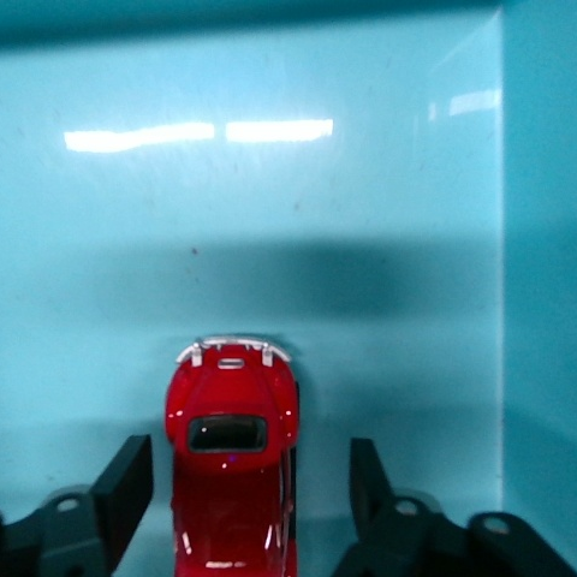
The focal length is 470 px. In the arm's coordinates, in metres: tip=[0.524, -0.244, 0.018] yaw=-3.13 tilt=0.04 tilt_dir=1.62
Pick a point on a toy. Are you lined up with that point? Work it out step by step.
Toy: at (230, 462)
Going straight down, the gripper lands at: (253, 459)
Gap right in the image ~ -0.005 m
Gap up in the image ~ 0.014 m
Image right, in the arm's axes = (cos(yaw), sin(yaw)) = (cos(-3.13), sin(-3.13)) = (-1.000, -0.012)
Image up, in the arm's axes = (-sin(yaw), cos(yaw)) = (0.012, -1.000)
Move = gap right * image right + gap up * image up = -0.005 * (-1.000, -0.012) + 0.014 * (0.012, -1.000) = (0.005, -0.014) m
Goal = tip + move = (0.524, -0.244) + (0.005, -0.014) = (0.529, -0.258) m
Length of the move = sqrt(0.005**2 + (-0.014)**2) = 0.015 m
Lined up (within 0.02 m)? 0.015 < 0.02, so yes
